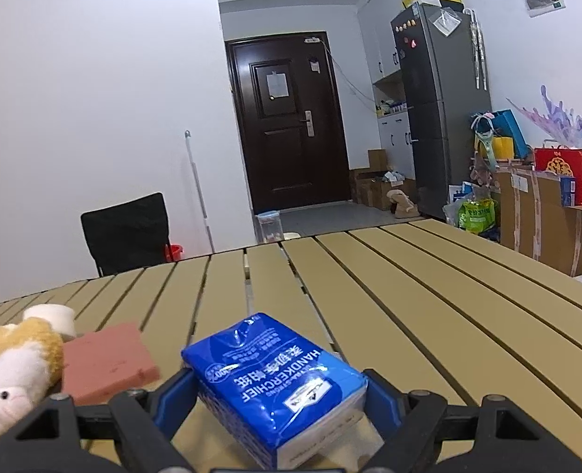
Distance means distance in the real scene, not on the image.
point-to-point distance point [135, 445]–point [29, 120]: 7.0 ft
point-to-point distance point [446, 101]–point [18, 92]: 9.3 ft
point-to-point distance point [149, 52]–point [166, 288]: 5.3 ft
